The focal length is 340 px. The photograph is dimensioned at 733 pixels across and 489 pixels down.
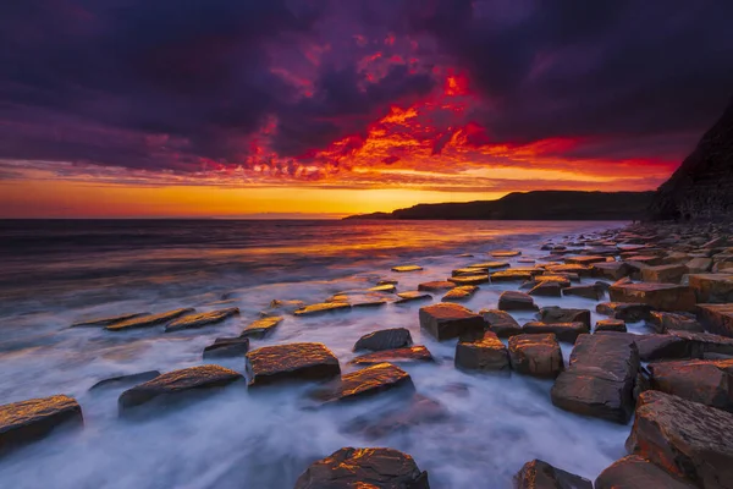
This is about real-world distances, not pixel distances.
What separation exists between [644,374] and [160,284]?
298 inches

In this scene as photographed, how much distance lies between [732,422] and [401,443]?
113 cm

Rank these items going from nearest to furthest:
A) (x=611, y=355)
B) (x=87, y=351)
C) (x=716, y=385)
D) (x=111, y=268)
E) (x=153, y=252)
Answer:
(x=716, y=385) → (x=611, y=355) → (x=87, y=351) → (x=111, y=268) → (x=153, y=252)

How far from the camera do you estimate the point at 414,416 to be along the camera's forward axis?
1591mm

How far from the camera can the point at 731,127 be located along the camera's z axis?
14438mm

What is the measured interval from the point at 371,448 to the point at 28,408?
1650 millimetres

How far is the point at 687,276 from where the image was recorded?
127 inches

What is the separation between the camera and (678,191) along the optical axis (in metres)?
17.2

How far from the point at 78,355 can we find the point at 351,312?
7.62ft

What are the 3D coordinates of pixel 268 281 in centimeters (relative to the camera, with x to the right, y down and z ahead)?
(-195, 74, 676)

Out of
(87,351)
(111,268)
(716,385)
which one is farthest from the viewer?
(111,268)

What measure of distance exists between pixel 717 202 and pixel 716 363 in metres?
18.3

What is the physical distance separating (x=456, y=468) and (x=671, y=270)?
139 inches

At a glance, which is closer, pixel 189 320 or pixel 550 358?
pixel 550 358

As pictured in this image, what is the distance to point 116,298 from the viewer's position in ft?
18.0

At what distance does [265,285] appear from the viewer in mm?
6238

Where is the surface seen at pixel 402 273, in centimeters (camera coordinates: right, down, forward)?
(73, 59, 694)

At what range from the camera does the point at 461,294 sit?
3.87 meters

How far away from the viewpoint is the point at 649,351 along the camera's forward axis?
1876 millimetres

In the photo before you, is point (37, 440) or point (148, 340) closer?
point (37, 440)

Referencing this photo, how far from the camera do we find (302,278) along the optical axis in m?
7.17

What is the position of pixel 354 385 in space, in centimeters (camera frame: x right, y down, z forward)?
(-6, 74, 177)
